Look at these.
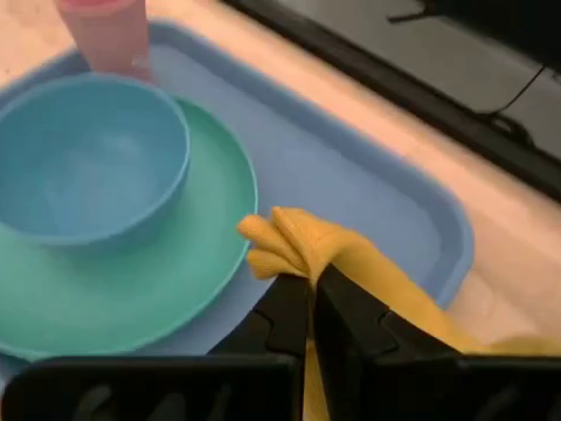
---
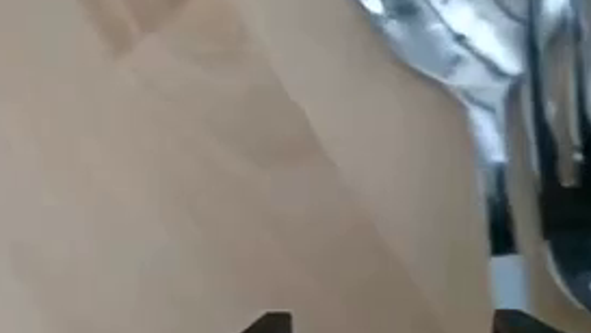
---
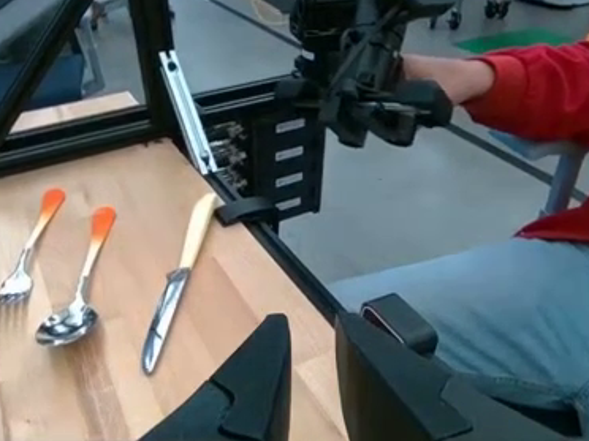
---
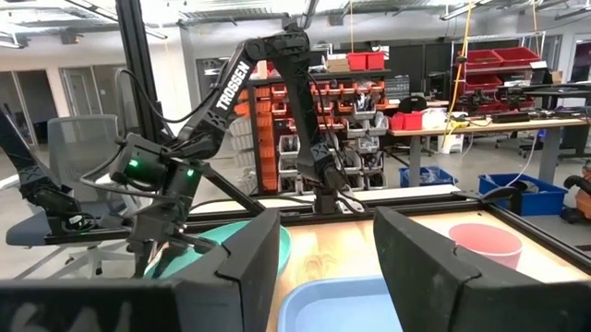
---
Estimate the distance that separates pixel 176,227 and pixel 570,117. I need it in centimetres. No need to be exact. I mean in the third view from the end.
approx. 8 centimetres
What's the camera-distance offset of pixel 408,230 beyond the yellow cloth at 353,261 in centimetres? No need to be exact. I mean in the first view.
approx. 25 centimetres
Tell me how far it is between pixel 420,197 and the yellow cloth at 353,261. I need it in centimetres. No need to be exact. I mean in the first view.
approx. 28 centimetres
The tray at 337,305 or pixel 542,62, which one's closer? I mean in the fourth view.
the tray at 337,305
